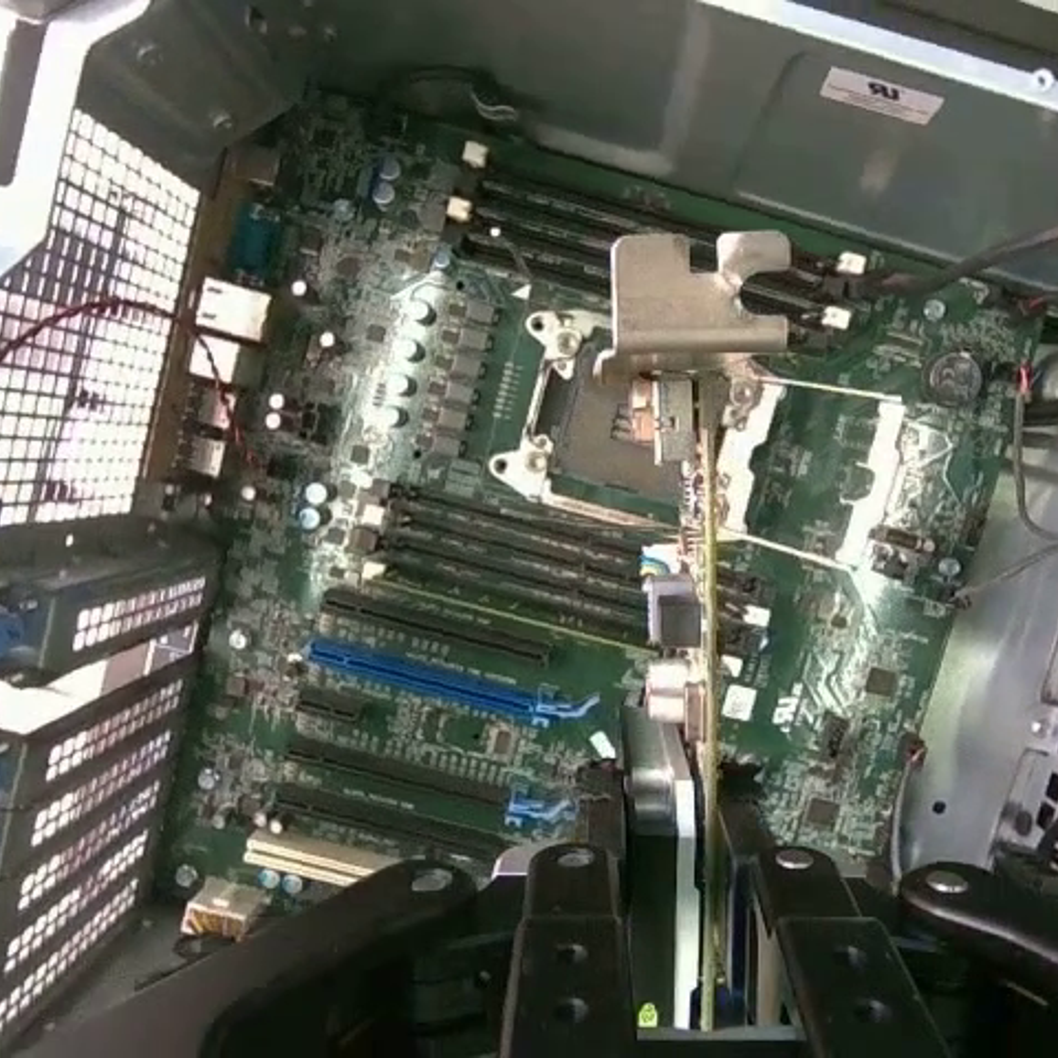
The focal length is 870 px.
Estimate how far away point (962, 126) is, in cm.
22.6
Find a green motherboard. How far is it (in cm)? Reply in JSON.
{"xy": [430, 649], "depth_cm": 34.0}
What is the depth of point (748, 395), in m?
0.330
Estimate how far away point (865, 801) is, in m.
0.352
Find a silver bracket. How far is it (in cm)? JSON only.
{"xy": [679, 318], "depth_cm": 13.4}
